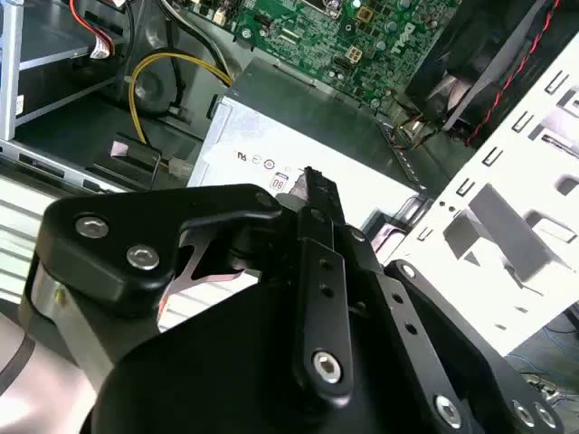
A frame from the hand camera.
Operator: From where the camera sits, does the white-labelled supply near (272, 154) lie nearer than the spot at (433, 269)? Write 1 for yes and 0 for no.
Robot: 1
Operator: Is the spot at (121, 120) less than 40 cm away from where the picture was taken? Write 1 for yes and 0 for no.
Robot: 1
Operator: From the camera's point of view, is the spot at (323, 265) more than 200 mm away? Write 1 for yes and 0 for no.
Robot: 0
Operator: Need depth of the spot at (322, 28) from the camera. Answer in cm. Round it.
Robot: Somewhere near 30 cm.
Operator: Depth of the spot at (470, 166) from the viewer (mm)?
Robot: That's 200 mm.
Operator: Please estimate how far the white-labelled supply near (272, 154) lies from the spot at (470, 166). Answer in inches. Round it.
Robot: Just about 4 in.
